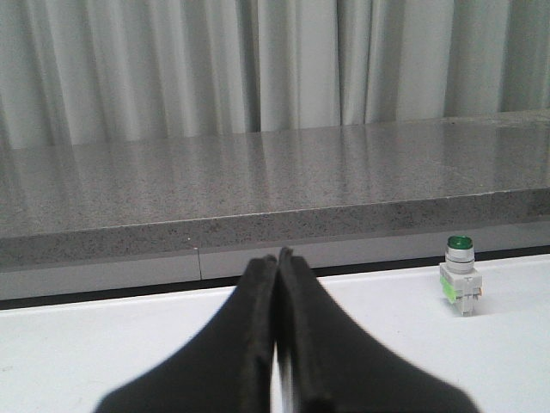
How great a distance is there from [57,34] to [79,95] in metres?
0.149

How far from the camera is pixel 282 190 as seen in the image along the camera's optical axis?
606mm

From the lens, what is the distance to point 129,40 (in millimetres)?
1058

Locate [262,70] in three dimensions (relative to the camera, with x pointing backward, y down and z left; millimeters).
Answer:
(-1093, -301, 34)

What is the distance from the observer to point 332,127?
1137 mm

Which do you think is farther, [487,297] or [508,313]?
[487,297]

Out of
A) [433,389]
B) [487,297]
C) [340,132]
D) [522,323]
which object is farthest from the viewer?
[340,132]

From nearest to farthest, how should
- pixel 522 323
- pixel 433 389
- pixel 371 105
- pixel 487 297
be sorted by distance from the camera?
1. pixel 433 389
2. pixel 522 323
3. pixel 487 297
4. pixel 371 105

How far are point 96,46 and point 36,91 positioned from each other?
0.638 feet

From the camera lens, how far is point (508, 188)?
0.546m

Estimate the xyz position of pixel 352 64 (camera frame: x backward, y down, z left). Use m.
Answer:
(-1.103, -0.321, -0.201)

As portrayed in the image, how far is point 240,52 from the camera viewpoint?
1.082 meters

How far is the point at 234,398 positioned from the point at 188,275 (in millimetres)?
505

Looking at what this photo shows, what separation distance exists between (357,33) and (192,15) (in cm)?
41.9

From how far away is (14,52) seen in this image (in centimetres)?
104.3

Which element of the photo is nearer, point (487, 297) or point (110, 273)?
point (487, 297)

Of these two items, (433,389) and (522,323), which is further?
(522,323)

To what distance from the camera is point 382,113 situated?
1.178 m

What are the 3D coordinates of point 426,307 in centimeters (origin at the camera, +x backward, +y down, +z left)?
(-47.2, 13.4, -16.8)

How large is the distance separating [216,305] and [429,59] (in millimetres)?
945

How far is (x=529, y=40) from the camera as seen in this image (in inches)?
45.62

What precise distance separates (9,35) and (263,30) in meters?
0.618

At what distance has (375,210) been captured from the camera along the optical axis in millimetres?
526
